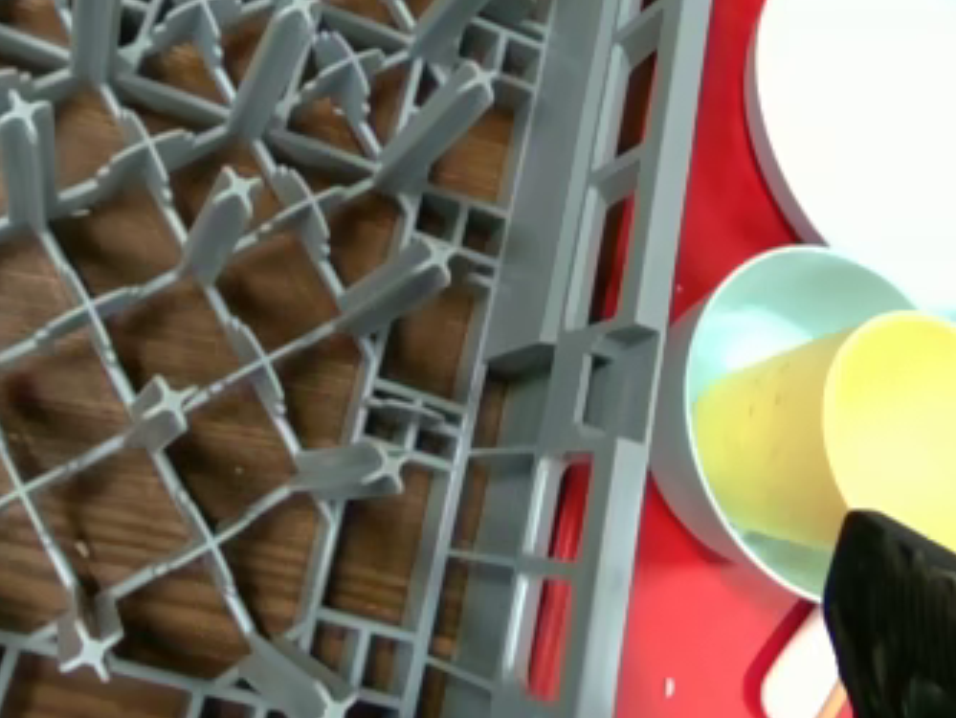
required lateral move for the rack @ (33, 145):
Left.
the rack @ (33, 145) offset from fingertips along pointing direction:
0.131 meters.
